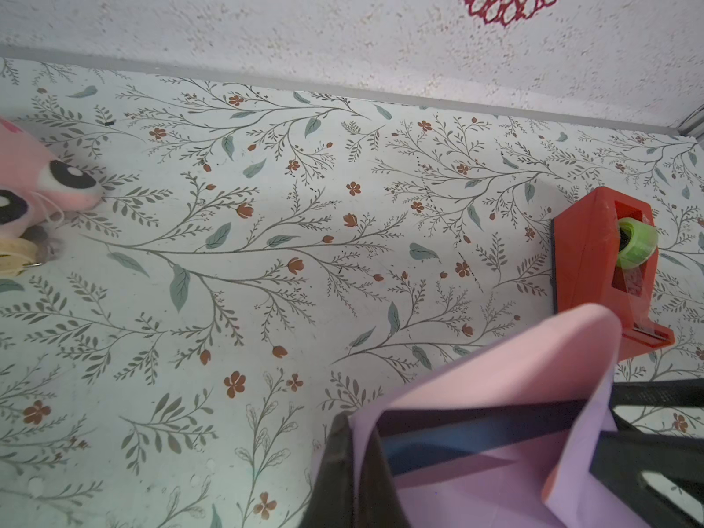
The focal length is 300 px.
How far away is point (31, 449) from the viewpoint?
19.7 cm

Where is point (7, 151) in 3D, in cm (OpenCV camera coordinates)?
(-24.4, -7.5, 21.0)

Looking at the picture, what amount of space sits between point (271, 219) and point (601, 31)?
0.501m

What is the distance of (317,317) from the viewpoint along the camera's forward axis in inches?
10.40

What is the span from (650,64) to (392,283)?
0.533 metres

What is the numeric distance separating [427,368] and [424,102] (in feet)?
1.153

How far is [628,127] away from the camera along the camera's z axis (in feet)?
1.617

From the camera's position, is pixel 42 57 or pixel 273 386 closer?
pixel 273 386

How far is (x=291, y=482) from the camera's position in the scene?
214 millimetres

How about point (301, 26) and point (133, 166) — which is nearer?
point (133, 166)

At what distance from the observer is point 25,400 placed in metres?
0.207

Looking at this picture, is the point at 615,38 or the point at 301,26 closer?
the point at 301,26

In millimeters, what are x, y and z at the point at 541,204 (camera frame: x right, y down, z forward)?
(240, -71, 370)

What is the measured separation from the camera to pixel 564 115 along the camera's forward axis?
48.4cm

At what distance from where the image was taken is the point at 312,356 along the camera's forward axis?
0.250 m

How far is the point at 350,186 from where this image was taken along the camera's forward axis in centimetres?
32.9

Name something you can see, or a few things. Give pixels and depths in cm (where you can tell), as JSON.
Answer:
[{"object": "red tape dispenser", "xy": [598, 255], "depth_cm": 27.6}, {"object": "box", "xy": [460, 434]}]

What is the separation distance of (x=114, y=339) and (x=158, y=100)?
24.8 cm
